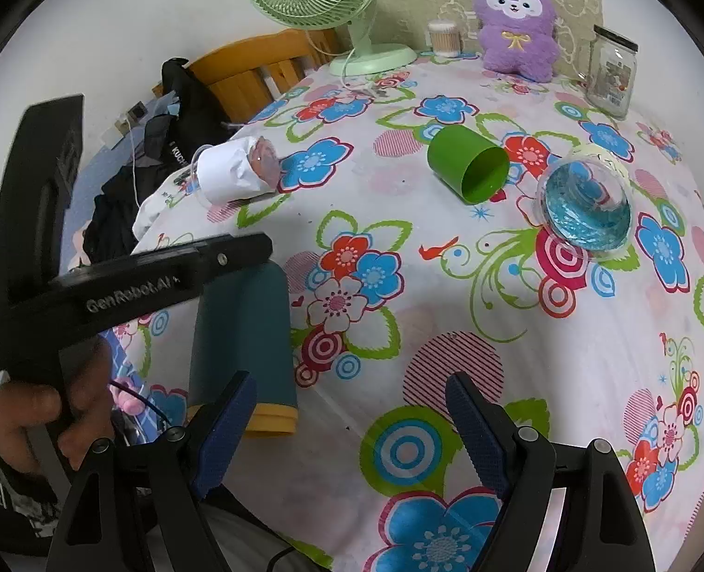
1. Under 8.2 cm from the camera, point (260,481)?
no
2. Under 20 cm from the camera, point (263,299)?
yes
3. Under 50 cm from the camera, point (283,197)?
yes
4. Under 6 cm from the camera, point (321,532)?
no
5. Under 20 cm from the camera, point (298,97)?
no
